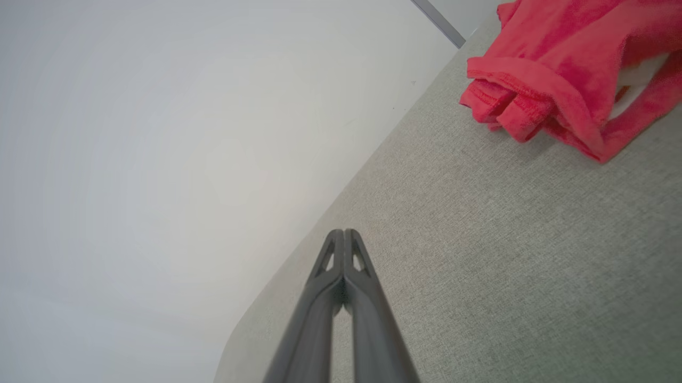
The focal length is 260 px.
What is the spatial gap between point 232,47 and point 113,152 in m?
0.328

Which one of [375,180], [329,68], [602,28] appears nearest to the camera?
[602,28]

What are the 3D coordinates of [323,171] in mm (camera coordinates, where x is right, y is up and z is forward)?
(-40, 47, 652)

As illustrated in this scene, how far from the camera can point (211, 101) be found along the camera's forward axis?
1.740 feet

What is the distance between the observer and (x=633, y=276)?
0.112m

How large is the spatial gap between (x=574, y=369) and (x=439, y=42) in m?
0.570

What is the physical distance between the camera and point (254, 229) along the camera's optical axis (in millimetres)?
715

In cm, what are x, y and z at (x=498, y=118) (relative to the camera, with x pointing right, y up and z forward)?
(9.9, 4.5, 16.2)

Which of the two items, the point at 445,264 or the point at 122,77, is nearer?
the point at 445,264

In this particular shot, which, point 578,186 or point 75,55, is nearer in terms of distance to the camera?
point 578,186

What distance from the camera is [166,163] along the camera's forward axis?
1.884 feet

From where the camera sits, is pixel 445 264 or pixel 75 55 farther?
pixel 75 55

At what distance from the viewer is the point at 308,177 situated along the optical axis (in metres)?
0.655

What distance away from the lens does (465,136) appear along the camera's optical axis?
24.7cm

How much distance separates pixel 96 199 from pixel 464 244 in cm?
73.4

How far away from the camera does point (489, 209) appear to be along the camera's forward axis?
190 mm

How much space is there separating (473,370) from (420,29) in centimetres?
56.6

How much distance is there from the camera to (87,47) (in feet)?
1.386

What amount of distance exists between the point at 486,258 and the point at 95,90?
0.654 m

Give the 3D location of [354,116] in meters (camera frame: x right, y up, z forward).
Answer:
(0.032, 0.168, 0.591)

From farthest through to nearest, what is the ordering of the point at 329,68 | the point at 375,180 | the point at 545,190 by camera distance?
the point at 329,68 > the point at 375,180 > the point at 545,190

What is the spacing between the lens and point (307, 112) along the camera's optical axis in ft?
1.886

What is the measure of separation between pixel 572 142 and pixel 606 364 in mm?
123
